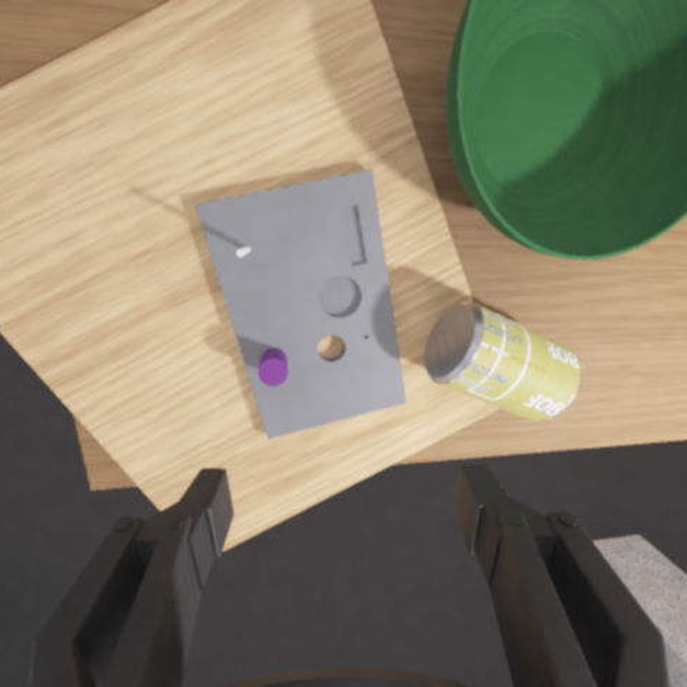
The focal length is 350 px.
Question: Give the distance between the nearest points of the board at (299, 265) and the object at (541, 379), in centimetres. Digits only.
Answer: 2.1

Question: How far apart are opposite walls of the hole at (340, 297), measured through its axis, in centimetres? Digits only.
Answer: 3.6

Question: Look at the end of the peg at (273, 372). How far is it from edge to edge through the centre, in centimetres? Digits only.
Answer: 2.3

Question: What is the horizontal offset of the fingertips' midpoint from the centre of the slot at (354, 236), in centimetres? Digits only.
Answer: 9.6

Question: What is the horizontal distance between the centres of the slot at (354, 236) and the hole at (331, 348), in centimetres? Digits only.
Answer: 9.6

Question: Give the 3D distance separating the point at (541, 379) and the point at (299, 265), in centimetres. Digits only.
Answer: 21.3

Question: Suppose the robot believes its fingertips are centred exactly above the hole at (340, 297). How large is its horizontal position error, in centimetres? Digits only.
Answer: 4.8

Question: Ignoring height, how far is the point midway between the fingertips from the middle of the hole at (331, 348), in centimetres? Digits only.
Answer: 2.3

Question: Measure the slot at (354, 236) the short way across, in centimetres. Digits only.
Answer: 1.2

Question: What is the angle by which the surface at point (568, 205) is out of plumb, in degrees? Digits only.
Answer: 49

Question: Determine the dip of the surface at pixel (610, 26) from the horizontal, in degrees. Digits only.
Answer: 39

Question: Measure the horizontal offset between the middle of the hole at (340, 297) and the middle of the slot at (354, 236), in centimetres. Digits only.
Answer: 5.0

